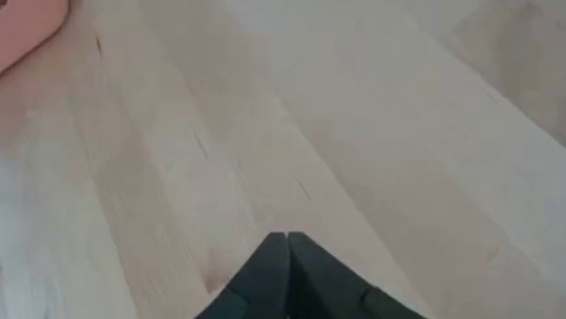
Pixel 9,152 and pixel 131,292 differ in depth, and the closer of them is pixel 131,292.
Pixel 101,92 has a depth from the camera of 33.9 centimeters.
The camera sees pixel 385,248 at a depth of 21.3 centimeters.
